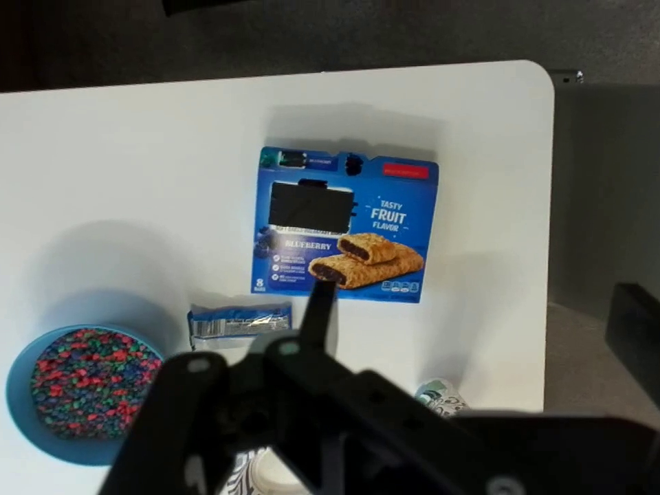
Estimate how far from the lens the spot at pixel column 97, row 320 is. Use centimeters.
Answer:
62.0 centimeters
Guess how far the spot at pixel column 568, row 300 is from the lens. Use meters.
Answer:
0.947 meters
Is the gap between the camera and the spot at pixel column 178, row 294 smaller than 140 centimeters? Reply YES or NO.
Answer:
YES
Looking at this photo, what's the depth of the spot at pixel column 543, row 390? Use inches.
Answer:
26.8 inches
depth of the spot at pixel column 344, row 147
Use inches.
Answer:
22.7 inches
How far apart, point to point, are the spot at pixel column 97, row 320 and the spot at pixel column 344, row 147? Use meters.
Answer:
0.353 meters
